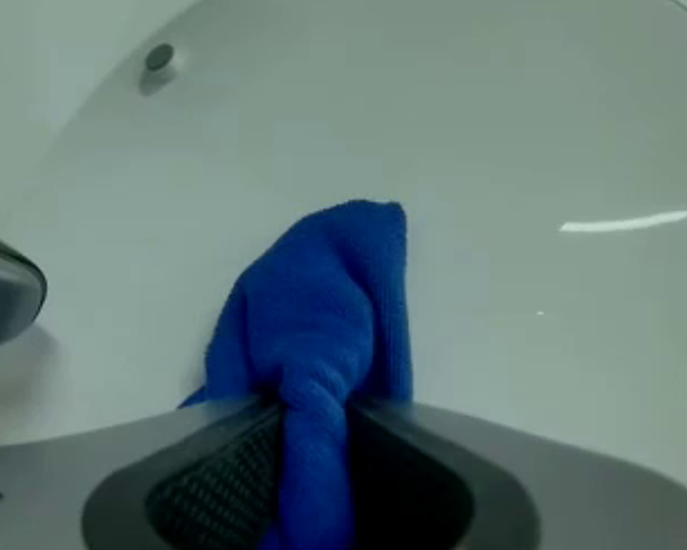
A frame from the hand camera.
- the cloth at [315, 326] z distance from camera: 11.0 centimeters
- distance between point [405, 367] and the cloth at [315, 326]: 3.4 centimeters
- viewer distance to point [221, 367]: 11.6 centimeters
